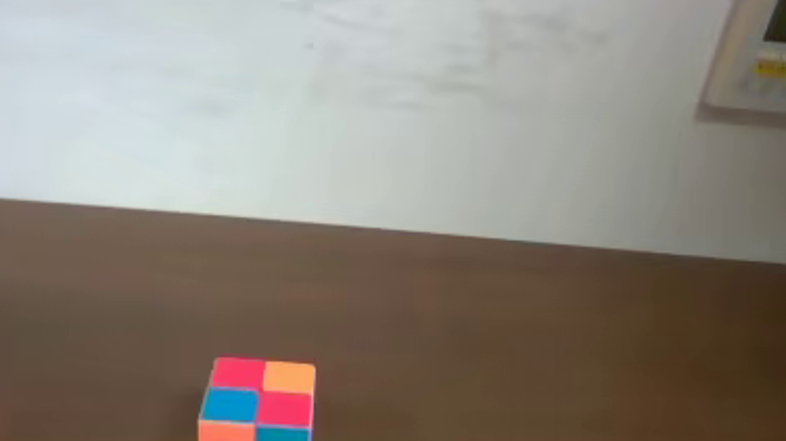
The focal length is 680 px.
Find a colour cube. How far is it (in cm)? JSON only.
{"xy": [256, 419], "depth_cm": 30.6}
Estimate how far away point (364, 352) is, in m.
0.451
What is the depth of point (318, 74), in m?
0.562
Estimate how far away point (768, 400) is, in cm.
45.1
